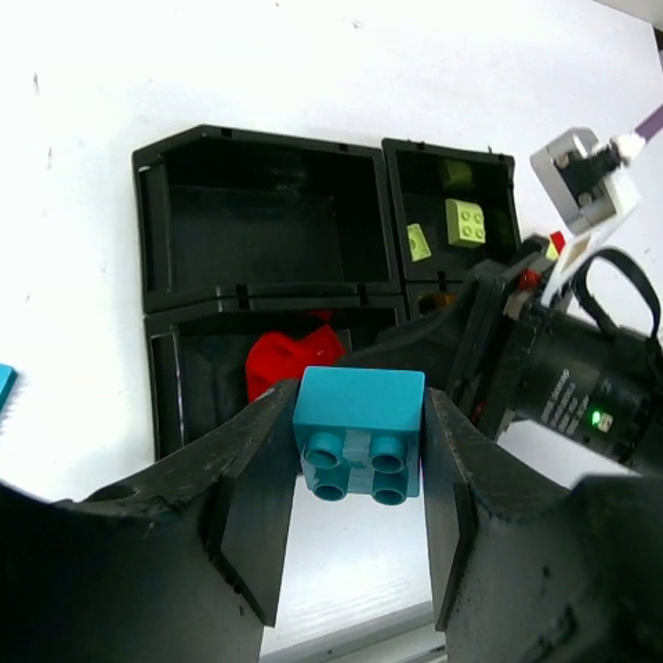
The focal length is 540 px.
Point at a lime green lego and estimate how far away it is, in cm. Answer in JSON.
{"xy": [466, 221], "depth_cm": 53.6}
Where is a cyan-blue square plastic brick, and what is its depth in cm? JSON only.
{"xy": [358, 415], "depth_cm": 13.4}
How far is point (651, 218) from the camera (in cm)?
72.8
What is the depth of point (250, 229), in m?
0.447
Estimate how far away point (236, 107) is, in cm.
46.1
